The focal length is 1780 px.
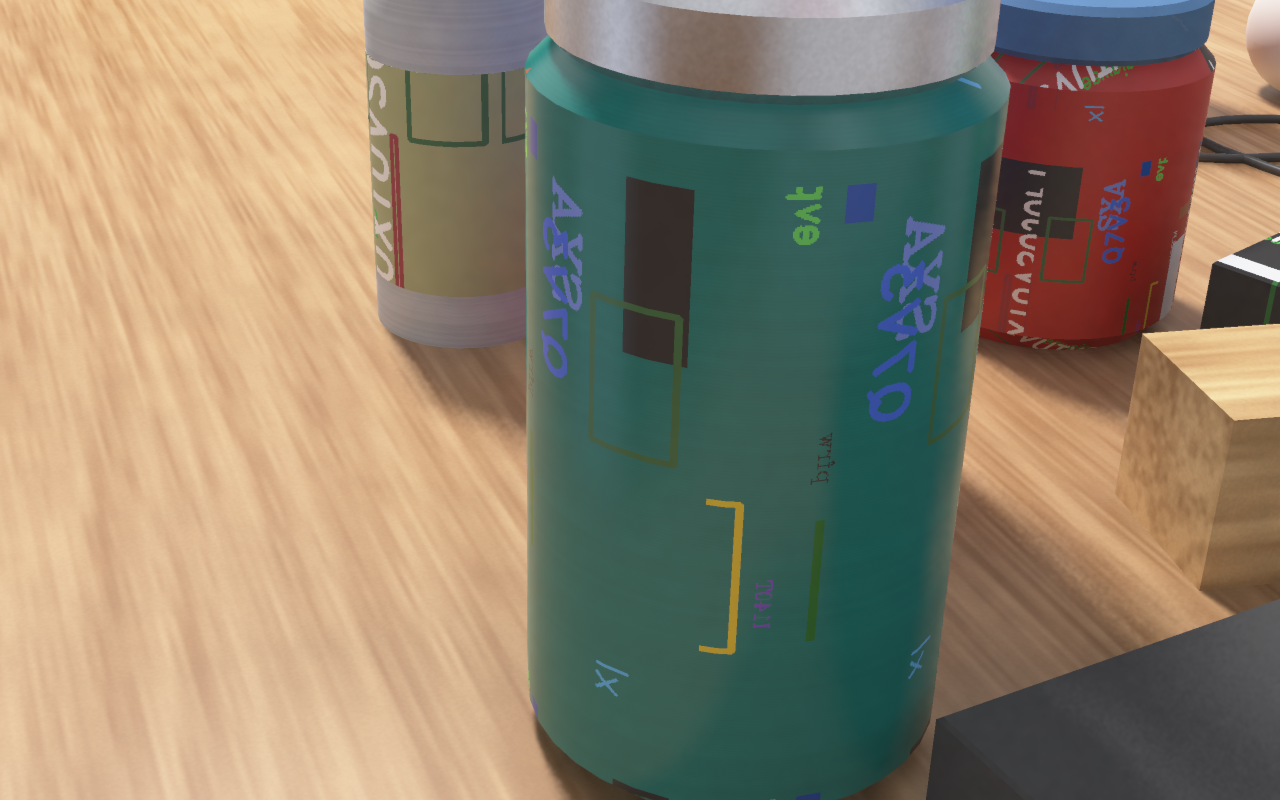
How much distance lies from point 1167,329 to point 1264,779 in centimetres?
22.4

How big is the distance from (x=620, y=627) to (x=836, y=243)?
7.8cm

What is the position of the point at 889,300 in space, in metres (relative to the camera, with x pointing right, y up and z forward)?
(0.037, 0.015, 0.264)

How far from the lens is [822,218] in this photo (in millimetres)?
254

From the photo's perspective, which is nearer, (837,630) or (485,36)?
(837,630)

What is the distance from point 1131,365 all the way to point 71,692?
0.28 meters

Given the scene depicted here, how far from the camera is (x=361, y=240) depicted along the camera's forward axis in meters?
0.54

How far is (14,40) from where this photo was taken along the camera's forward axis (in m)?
0.71

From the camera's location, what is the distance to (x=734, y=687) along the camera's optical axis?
0.956 ft

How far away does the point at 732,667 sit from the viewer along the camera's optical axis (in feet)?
0.95

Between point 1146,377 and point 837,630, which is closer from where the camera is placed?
point 837,630

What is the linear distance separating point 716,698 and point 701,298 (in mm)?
72

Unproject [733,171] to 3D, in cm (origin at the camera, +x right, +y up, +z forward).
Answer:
(1.3, 3.2, 25.0)

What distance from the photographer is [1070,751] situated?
11.72 inches

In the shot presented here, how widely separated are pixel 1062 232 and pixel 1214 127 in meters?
0.23

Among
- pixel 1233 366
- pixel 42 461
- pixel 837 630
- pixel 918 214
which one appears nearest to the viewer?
pixel 918 214

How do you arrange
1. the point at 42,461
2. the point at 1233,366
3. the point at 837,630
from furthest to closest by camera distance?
the point at 42,461 > the point at 1233,366 > the point at 837,630

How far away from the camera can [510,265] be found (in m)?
0.47

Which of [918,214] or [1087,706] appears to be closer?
[918,214]

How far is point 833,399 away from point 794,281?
0.02 metres

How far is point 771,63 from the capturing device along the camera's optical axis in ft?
0.81

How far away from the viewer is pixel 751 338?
26.2 centimetres

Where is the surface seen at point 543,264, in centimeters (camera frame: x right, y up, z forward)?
(-1.5, 2.1, 28.0)
